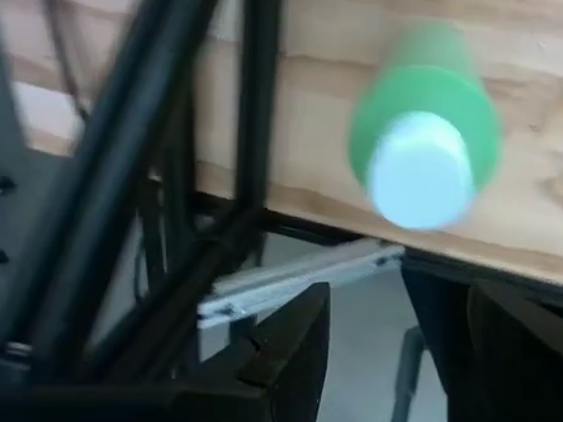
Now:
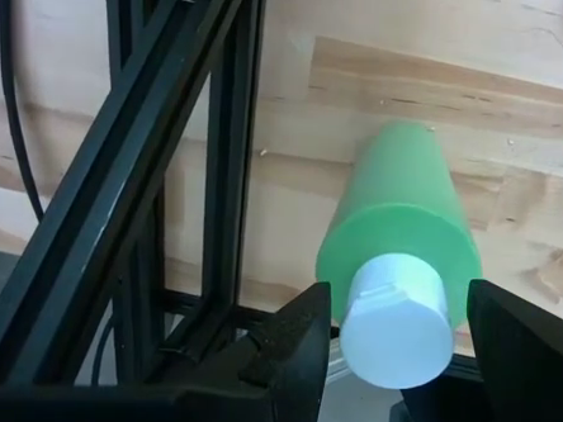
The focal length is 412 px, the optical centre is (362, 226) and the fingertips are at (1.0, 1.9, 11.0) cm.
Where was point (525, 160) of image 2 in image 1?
[554, 65]
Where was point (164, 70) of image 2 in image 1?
out of view
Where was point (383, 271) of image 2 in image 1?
[412, 128]
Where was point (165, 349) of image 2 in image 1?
[202, 238]
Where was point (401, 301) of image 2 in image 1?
[427, 143]
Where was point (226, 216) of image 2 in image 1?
[255, 117]
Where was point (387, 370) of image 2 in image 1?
[408, 207]
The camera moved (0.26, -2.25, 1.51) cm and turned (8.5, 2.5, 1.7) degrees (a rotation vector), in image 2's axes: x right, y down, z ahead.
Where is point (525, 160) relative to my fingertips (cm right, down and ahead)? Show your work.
Match in image 1: (554, 65)
Lens distortion: small
Corrected for the turn = (554, 65) rotated by (-8.5, -2.5, -1.7) degrees = (521, 129)
Disparity in y = 129 - 160 = -31 px
Pixels from centre = 129 - 226 = -97 px
Depth = (focal length · move down - pixels from centre · move ahead) / disparity = (412 · (-2.25) - (-97) · 1.51) / (-31) = (-927 - (-146.47)) / (-31) = -780.53 / (-31) = 25.2 cm
Right of the camera = (x - centre x) · depth / focal length = (525 - 362) · 25.2 / 412 = 10.0 cm
Down from the camera = (y - centre y) · depth / focal length = (160 - 226) · 25.2 / 412 = -4.0 cm
Offset = (right, down, depth) - fingertips = (10.0, -4.0, 25.2) - (1.0, 1.9, 11.0) = (9.0, -5.9, 14.2) cm
Between the fingers? no
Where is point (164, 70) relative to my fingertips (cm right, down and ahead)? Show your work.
Match in image 1: out of view, so can't triangulate
Depth ≈ 14.9 cm
Right of the camera = (x - centre x) · depth / focal length = (164 - 362) · 14.9 / 412 = -7.2 cm
Down from the camera = (y - centre y) · depth / focal length = (70 - 226) · 14.9 / 412 = -5.6 cm
Offset = (right, down, depth) - fingertips = (-7.2, -5.6, 14.9) - (1.0, 1.9, 11.0) = (-8.2, -7.5, 3.9) cm
Between the fingers? no
